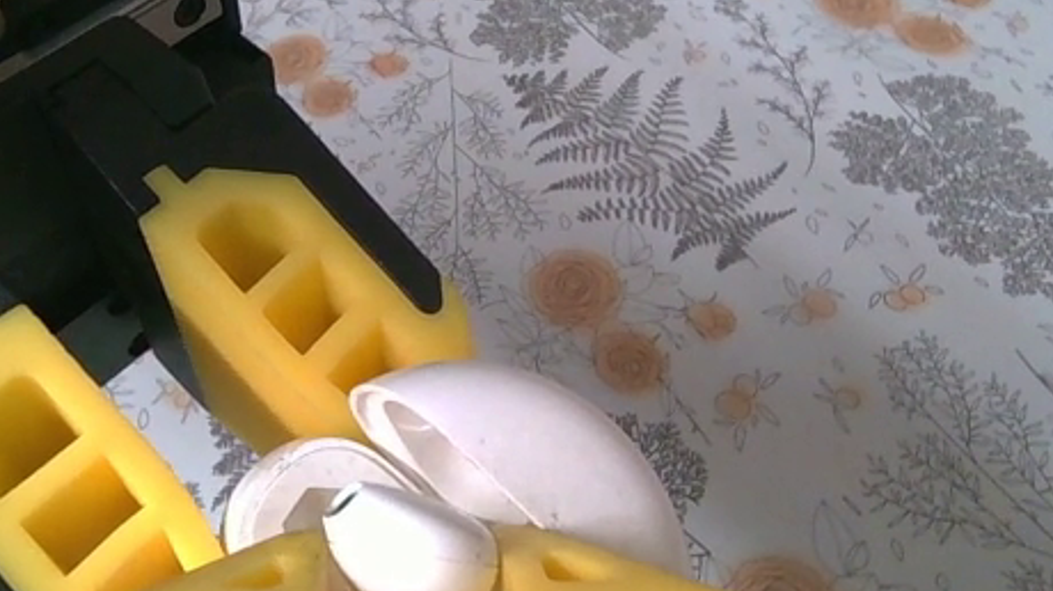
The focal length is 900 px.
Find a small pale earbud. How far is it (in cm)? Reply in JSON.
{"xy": [417, 562], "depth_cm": 7.6}
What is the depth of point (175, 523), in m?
0.10
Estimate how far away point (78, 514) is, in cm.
9.8
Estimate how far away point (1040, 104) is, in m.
0.41
